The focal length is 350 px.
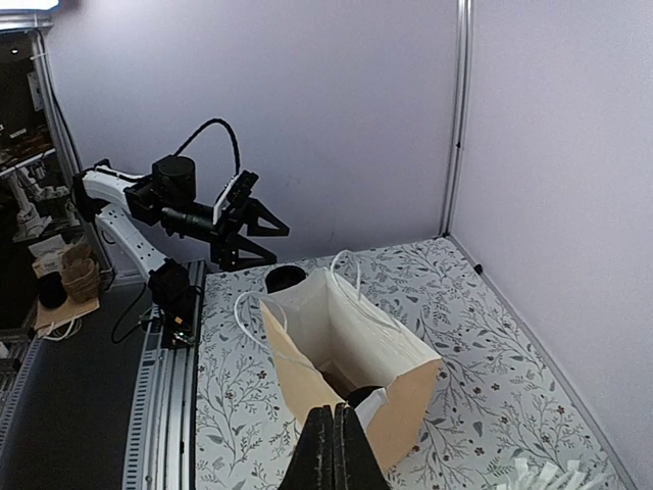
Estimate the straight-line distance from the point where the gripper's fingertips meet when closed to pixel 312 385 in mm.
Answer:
299

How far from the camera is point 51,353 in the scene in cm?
64.5

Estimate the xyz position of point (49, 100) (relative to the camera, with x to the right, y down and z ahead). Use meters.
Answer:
(-0.662, -0.338, 0.594)

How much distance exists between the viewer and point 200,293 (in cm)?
83.0

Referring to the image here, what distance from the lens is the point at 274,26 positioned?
661mm

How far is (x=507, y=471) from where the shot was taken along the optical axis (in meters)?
0.433

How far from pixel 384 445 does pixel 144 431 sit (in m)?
0.439

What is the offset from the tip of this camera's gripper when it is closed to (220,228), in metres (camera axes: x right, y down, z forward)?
(-0.160, -0.074, 0.405)

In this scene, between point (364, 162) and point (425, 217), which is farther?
point (425, 217)

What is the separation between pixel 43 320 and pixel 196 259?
0.497m

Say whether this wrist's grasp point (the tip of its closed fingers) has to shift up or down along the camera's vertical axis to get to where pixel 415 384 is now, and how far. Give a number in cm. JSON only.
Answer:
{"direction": "down", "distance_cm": 10.0}

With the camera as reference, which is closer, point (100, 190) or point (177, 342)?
point (100, 190)

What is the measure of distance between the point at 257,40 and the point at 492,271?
79.5 centimetres

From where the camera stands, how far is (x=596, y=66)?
1.321 feet

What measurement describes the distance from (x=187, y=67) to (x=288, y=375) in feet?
2.178

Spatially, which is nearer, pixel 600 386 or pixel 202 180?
pixel 600 386

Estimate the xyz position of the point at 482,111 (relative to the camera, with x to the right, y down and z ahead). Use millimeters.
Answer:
(381, -323, 762)

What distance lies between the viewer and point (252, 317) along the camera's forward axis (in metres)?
0.765

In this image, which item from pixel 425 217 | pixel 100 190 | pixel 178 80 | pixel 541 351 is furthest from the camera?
pixel 425 217

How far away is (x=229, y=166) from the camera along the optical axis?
2.693 ft

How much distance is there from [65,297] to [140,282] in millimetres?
243

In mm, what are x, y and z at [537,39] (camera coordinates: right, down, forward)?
(409, -398, 515)

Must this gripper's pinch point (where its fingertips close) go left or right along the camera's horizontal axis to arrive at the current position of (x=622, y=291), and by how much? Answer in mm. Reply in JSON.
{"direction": "right", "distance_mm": 487}

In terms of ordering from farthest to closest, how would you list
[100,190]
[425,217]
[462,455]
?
[425,217] > [100,190] > [462,455]

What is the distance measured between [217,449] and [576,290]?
2.333ft

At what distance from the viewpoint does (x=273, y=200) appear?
89.5cm

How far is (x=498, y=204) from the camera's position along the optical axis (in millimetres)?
771
